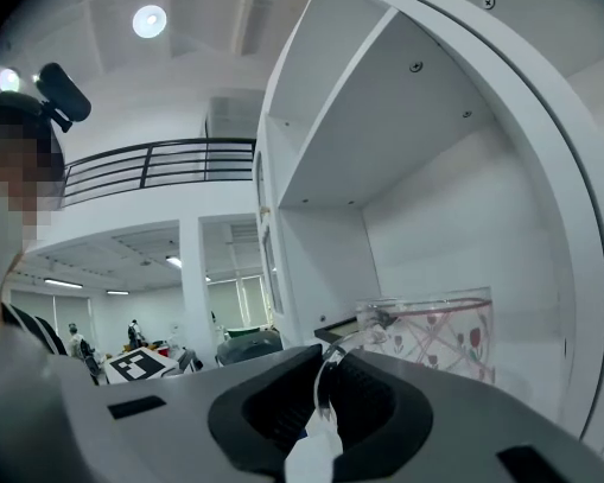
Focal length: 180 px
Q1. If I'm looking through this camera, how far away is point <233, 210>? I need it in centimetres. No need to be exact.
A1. 209 cm

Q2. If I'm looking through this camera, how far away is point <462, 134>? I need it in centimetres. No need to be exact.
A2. 21 cm

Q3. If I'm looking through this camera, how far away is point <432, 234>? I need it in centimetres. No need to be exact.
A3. 30 cm

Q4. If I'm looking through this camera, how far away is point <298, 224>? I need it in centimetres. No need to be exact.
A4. 43 cm

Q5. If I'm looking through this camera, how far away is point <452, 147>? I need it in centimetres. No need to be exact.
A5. 24 cm

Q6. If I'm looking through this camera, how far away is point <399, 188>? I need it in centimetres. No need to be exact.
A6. 37 cm

